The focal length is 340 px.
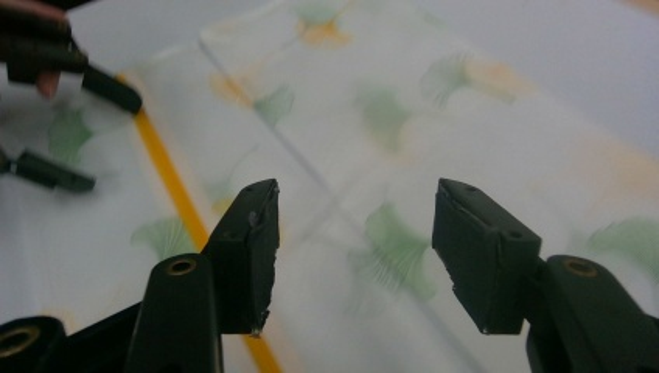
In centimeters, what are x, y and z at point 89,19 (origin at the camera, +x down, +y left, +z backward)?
(-16.0, 23.0, -32.2)

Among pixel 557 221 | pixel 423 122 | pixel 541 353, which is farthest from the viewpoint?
pixel 423 122

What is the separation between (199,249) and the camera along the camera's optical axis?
0.656ft

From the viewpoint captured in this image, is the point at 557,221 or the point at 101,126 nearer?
the point at 557,221

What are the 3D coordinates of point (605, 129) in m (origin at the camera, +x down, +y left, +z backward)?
(-0.037, -0.182, -0.221)

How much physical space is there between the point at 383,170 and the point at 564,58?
17.2 centimetres

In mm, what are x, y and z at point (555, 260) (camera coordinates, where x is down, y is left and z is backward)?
(15, -45, -67)

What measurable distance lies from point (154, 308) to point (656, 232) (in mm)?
246

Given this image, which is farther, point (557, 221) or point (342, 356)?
point (557, 221)

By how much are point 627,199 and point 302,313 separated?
0.197m

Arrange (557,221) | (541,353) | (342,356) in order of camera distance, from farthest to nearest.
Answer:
(557,221) → (342,356) → (541,353)

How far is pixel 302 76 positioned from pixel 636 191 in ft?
0.755

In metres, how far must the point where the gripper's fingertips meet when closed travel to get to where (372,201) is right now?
0.094

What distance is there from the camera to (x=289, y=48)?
0.280m

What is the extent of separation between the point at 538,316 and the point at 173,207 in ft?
0.676

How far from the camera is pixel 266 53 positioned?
28.0 cm

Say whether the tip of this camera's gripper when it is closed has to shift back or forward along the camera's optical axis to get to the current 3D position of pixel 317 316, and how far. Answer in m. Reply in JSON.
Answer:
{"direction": "forward", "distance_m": 0.061}

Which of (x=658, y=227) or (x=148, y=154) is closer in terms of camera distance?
(x=658, y=227)

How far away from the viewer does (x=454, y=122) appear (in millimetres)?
232

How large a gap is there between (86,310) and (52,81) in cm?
16.0

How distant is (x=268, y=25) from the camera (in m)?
0.297

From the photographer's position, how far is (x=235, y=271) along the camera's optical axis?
0.071m

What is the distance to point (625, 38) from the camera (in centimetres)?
25.8

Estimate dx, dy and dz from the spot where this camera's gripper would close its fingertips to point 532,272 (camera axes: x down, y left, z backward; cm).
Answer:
(1.1, -3.3, 4.3)

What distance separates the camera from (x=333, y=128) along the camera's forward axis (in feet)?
0.774

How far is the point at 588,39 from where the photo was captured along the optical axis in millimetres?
260

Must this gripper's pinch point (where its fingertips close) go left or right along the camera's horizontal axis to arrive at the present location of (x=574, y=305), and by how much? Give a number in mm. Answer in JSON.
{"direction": "right", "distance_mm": 32}
